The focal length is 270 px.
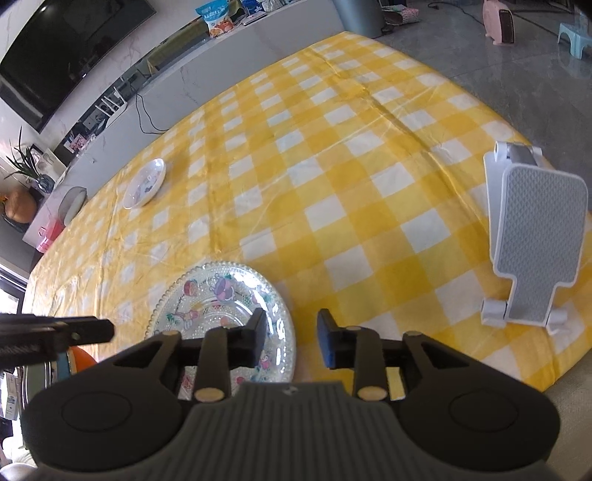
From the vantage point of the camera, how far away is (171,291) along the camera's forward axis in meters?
0.240

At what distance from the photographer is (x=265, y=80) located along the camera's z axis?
1.348ft

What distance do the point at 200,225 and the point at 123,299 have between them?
144 mm

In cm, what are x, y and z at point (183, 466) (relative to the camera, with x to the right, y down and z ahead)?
(-1.8, 3.7, 3.3)

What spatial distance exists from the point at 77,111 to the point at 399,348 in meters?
2.283

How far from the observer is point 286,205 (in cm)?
25.4

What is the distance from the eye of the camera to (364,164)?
0.784ft

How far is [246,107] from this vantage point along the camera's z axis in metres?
0.385

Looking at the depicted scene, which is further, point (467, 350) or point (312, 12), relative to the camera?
point (312, 12)

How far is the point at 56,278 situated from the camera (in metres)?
0.462

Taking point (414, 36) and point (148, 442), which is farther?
point (414, 36)

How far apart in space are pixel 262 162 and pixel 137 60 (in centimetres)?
178.6

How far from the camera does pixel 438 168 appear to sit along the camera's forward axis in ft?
0.669

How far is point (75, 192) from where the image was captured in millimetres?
1238

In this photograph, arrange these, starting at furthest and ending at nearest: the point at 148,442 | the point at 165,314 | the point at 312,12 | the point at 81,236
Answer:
the point at 312,12
the point at 81,236
the point at 165,314
the point at 148,442

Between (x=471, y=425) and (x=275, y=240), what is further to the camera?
(x=275, y=240)

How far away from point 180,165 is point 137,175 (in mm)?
102

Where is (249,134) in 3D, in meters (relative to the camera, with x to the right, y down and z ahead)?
(-0.054, -0.150, 0.338)

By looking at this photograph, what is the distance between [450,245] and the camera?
174 millimetres

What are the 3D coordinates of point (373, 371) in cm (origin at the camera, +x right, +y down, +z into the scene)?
(2.2, 3.2, 6.7)

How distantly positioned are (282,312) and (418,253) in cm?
10.5

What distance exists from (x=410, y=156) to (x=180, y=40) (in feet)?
6.011

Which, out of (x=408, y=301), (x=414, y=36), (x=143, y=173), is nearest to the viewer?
(x=408, y=301)
